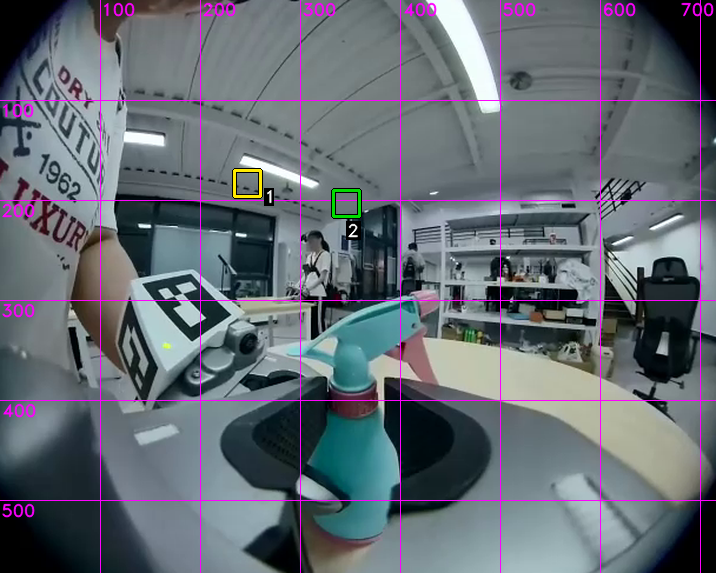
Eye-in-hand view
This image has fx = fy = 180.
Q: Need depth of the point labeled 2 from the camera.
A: Depth: 12.7ft.
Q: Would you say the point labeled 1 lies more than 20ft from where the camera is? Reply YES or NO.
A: NO
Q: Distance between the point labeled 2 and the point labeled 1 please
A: That's roughly 7.1ft.
